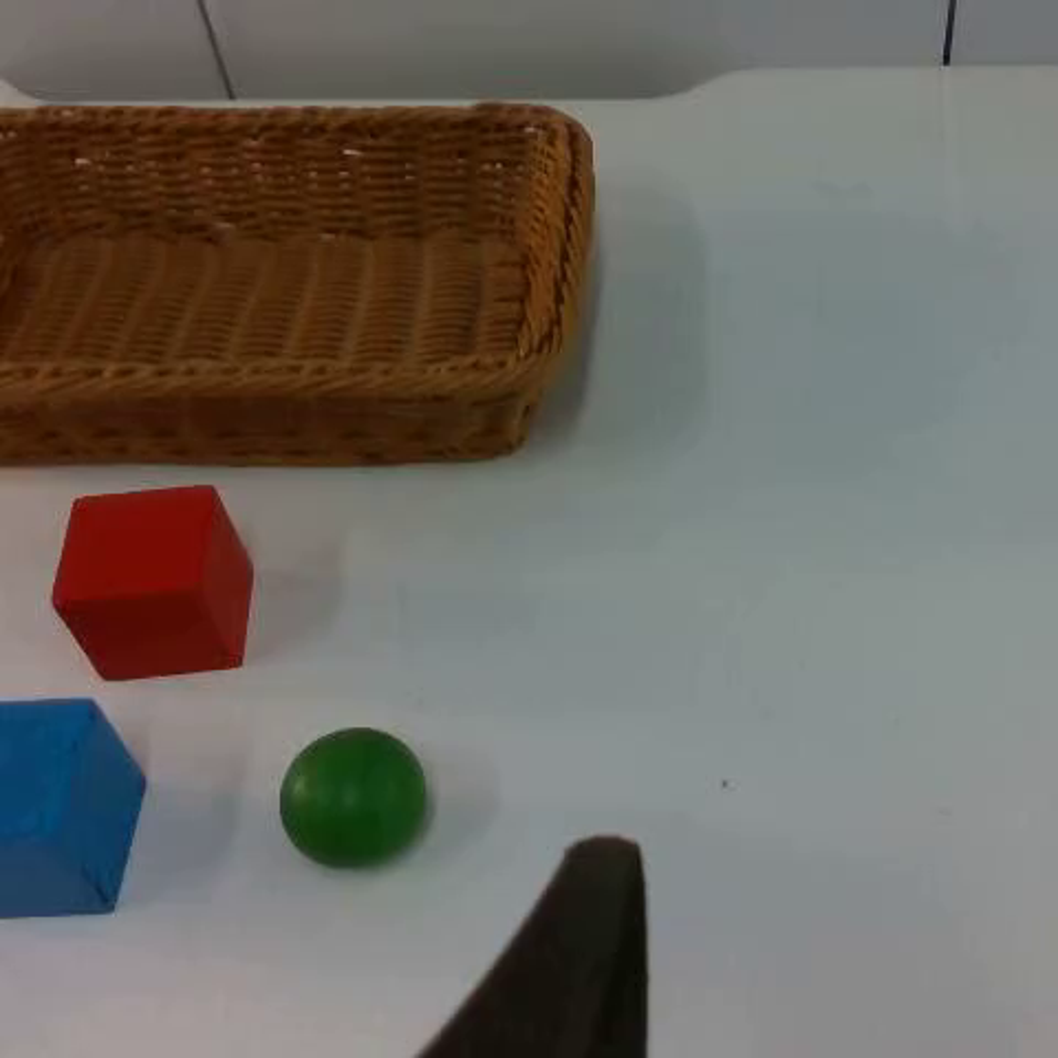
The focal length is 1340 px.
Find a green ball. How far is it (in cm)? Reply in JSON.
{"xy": [355, 787], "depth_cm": 41.8}
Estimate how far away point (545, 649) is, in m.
0.494
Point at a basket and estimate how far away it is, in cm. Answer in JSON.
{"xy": [300, 285], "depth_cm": 61.2}
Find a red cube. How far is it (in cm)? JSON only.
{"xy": [155, 583], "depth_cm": 45.3}
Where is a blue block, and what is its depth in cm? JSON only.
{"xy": [71, 781], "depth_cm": 41.0}
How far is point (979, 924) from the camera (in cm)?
42.5
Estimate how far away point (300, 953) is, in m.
0.422
